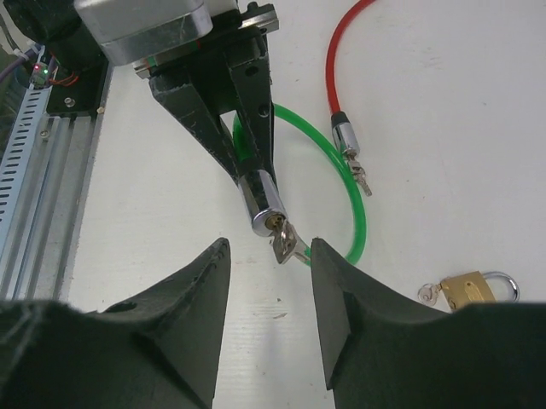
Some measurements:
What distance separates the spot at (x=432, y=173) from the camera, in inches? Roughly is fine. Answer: 16 inches
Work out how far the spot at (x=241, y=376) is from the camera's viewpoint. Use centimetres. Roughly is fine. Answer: 33 centimetres
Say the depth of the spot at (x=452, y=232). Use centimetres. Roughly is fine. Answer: 38 centimetres
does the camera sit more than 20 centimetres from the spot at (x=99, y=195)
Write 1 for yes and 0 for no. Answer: 1
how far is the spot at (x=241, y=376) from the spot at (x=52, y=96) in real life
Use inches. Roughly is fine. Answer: 18 inches
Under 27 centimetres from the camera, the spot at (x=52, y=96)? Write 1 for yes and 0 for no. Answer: 0
